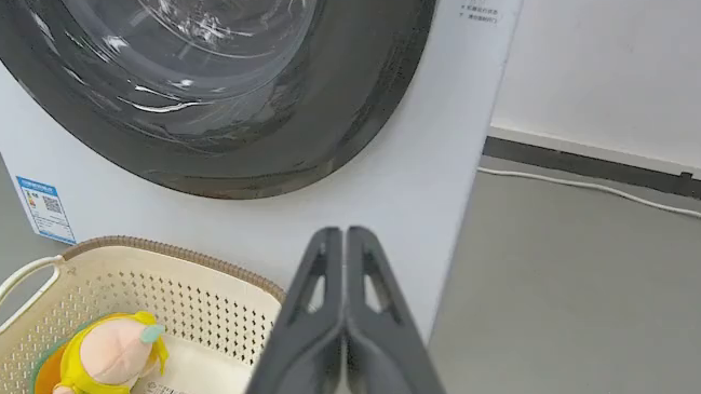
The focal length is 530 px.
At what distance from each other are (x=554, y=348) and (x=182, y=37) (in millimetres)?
619

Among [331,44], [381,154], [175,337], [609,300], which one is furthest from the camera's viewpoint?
[609,300]

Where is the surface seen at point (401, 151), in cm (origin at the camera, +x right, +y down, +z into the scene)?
(4.8, -4.3, 50.8)

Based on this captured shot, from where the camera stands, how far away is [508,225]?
0.94 m

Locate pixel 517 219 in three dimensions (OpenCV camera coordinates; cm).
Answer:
(29.7, 4.0, 95.7)

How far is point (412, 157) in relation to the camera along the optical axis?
1.669 feet

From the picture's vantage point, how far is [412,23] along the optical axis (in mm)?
392

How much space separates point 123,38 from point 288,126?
232 mm

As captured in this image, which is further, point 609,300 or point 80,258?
point 609,300

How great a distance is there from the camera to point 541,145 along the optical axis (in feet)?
3.44

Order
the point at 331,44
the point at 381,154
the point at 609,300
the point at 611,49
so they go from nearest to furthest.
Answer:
1. the point at 331,44
2. the point at 381,154
3. the point at 609,300
4. the point at 611,49

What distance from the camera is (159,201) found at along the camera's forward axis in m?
0.65

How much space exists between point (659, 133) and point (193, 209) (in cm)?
82.6

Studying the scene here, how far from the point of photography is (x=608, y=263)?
876 millimetres

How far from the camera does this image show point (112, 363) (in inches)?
20.15

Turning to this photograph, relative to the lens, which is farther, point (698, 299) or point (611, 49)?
point (611, 49)

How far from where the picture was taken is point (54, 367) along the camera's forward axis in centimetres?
56.5

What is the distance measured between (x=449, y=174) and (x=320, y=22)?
0.603ft

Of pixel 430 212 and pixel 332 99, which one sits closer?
pixel 332 99

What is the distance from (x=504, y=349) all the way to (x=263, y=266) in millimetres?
348

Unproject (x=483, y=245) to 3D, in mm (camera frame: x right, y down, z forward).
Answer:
(221, 81, 895)

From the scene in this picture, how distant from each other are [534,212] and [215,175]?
2.104 feet

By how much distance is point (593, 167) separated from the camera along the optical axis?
3.419 feet
